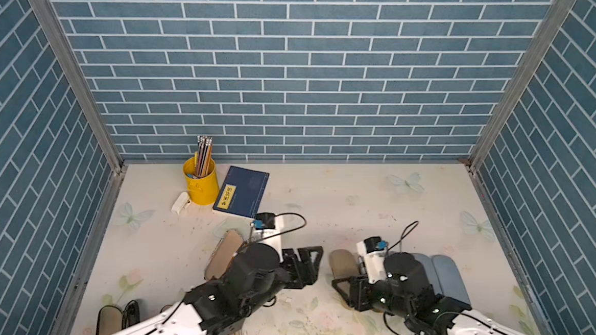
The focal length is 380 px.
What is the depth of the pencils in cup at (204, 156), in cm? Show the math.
Actual span ≈ 12.5 cm
Edge pixels: (203, 178), (205, 135)
Span in pixels = √((205 - 203)² + (178 - 135)²) = 43 px
Depth = focal length · actual span / span in pixels = 380 · 12.5 / 43 = 110.5 cm
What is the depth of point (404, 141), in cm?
120.6
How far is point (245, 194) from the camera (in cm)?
113.3
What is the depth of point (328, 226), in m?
1.082
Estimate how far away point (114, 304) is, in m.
0.921
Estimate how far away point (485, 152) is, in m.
1.216
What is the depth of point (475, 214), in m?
1.115
